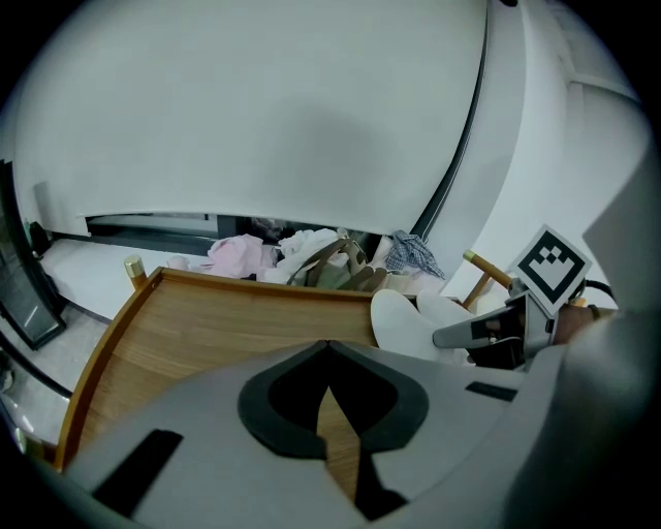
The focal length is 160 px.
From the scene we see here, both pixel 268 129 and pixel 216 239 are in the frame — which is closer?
pixel 268 129

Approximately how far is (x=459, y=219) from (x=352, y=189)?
0.492m

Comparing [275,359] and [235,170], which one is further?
[235,170]

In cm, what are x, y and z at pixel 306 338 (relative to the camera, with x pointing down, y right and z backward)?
(8.7, -2.3, -17.5)

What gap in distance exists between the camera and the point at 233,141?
0.352 m

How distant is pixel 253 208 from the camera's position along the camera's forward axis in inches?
19.88

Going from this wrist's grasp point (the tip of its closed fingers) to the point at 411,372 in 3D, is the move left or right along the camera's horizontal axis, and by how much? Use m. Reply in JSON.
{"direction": "right", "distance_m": 0.033}

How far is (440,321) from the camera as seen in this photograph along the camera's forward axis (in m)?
0.220

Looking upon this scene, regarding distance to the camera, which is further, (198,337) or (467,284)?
(467,284)

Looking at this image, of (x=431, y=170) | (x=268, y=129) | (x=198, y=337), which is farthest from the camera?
(x=431, y=170)

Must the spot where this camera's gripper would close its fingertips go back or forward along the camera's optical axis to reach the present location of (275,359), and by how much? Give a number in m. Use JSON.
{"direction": "back", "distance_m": 0.032}

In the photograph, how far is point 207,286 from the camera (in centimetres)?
18.4

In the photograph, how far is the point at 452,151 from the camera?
19.62 inches

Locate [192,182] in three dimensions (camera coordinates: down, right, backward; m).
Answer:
(-0.276, -0.438, -0.382)

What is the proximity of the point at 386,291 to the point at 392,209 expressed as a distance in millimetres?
544

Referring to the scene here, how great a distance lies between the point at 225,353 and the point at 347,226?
0.624 m

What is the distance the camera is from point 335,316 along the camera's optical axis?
217 mm

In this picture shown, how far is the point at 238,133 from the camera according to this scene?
342mm

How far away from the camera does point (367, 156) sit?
479mm

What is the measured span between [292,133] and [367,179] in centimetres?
30.8

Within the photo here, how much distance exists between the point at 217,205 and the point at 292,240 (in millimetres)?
298

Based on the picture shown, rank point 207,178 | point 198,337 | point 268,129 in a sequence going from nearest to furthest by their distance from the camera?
point 198,337
point 268,129
point 207,178

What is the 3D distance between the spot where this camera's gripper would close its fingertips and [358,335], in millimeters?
106

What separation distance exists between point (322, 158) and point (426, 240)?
63.0cm

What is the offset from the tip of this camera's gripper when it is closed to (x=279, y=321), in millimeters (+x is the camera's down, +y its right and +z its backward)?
(16, -66, -73)

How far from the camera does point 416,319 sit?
19.8cm

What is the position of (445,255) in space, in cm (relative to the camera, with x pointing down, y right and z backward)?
(-4.7, 54.6, -60.7)
